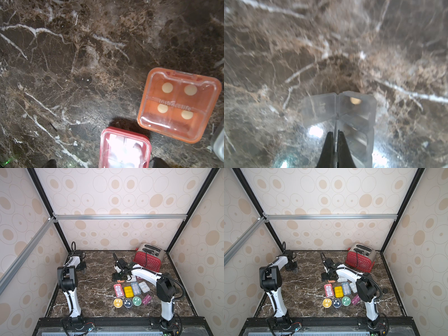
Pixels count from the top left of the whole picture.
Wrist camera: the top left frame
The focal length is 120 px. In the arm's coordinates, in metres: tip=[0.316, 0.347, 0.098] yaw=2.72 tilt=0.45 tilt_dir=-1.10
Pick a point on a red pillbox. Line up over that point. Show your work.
Red pillbox: pixel (123, 162)
Spot straight below the gripper: (126, 124)
Offset right in the image ≈ 0.002 m
Offset up in the image ≈ -0.048 m
Image right, in the arm's axes = (cos(yaw), sin(yaw)) = (cos(2.72), sin(2.72)) = (-0.912, 0.409)
Image up, in the arm's axes = (-sin(yaw), cos(yaw)) = (-0.409, -0.912)
Move = offset right * image right + offset up * image up = 0.002 * (-0.912, 0.409) + (-0.048) * (-0.409, -0.912) = (0.018, 0.045) m
Target = tip + move = (0.316, 0.347) + (0.018, 0.045) = (0.334, 0.392) m
Length of the move = sqrt(0.018^2 + 0.045^2) = 0.048 m
Lined up already (within 0.02 m)? 0.048 >= 0.02, so no
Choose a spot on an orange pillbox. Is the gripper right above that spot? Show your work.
Orange pillbox: pixel (178, 105)
Spot straight below the gripper: (126, 124)
Offset right in the image ≈ 0.060 m
Offset up in the image ≈ 0.035 m
Image right, in the arm's axes = (cos(yaw), sin(yaw)) = (cos(2.72), sin(2.72)) = (-0.912, 0.409)
Image up, in the arm's axes = (-sin(yaw), cos(yaw)) = (-0.409, -0.912)
Move = offset right * image right + offset up * image up = 0.060 * (-0.912, 0.409) + 0.035 * (-0.409, -0.912) = (-0.069, -0.007) m
Target = tip + move = (0.316, 0.347) + (-0.069, -0.007) = (0.247, 0.340) m
Length of the move = sqrt((-0.069)^2 + (-0.007)^2) = 0.069 m
Lined up (within 0.02 m)? 0.069 >= 0.02, so no
